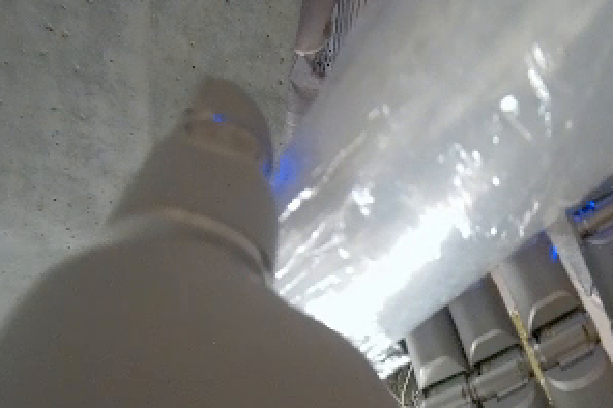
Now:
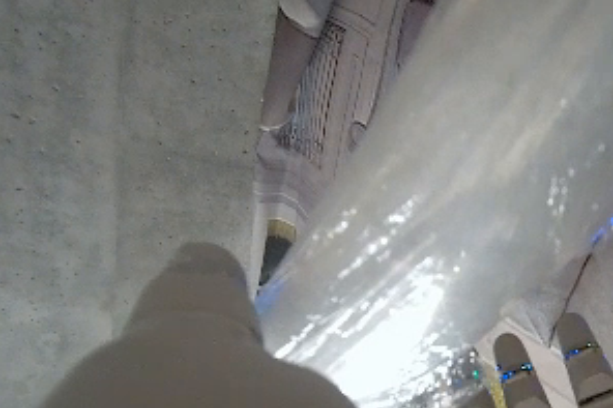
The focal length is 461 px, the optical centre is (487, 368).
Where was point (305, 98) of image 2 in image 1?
[342, 20]
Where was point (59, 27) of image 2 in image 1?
out of view
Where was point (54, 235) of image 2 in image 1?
[90, 159]
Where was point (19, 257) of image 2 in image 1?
[56, 181]
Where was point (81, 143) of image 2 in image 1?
[115, 63]
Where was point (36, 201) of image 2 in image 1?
[71, 123]
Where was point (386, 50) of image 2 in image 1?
out of view
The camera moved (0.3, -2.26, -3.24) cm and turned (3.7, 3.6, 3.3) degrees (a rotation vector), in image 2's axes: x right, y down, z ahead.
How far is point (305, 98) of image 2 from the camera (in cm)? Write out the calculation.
Match in image 1: (342, 20)
Lens distortion: small, but non-square pixels can throw off triangulation
Estimated depth ≈ 73.0 cm
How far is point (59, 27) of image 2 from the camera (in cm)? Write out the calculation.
Match in image 1: out of view, so can't triangulate
Estimated depth ≈ 60.8 cm
